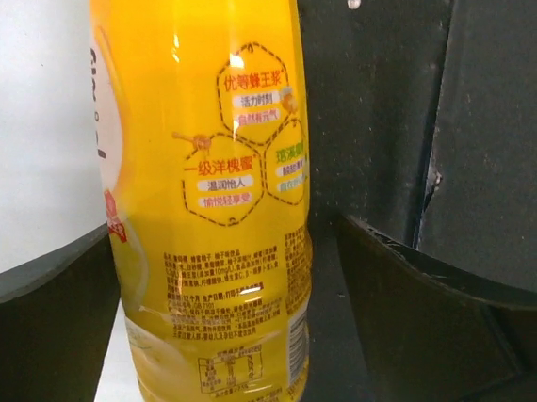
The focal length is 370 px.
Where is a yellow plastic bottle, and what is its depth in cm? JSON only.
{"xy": [199, 76], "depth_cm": 8.3}
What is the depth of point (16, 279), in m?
0.084
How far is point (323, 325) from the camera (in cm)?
17.9
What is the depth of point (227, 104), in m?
0.086
